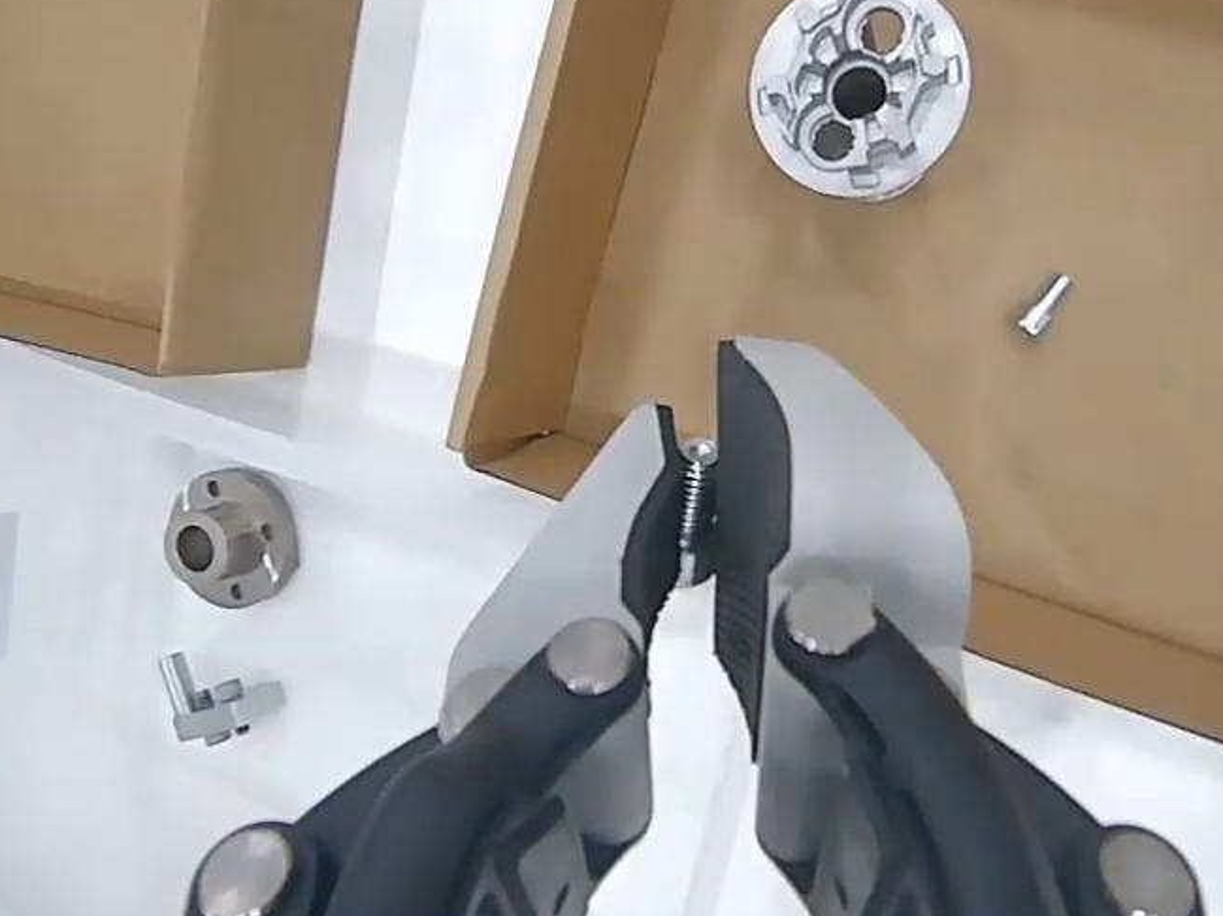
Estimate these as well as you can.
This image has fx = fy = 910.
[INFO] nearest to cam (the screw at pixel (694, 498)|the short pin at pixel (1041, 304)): the screw
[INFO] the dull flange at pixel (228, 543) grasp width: 0.05 m
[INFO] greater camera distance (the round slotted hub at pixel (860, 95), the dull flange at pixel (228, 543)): the dull flange
